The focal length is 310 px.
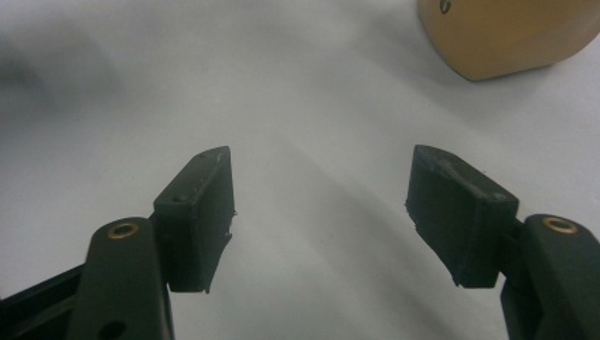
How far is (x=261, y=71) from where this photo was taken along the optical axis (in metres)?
0.17

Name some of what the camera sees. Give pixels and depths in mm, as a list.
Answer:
- tan cup (507, 33): 119 mm

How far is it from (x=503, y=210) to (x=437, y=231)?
0.02 metres

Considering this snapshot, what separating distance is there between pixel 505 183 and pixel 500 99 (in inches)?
1.67

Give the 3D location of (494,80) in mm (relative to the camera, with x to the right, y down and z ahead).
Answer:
(94, -43, 147)

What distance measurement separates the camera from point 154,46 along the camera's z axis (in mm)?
187

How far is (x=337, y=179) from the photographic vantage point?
0.14m

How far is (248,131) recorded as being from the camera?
6.02 inches

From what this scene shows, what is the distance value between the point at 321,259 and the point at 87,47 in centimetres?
19.7

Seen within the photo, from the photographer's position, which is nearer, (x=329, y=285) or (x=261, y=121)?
(x=329, y=285)

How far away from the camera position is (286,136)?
0.489ft

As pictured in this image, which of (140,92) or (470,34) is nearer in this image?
(470,34)

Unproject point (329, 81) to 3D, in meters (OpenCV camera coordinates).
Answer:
(0.015, -0.046, 0.159)

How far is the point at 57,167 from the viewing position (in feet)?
0.52

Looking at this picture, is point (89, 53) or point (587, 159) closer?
point (587, 159)

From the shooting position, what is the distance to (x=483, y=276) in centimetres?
7.4

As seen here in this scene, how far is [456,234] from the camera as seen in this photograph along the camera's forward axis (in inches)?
3.04
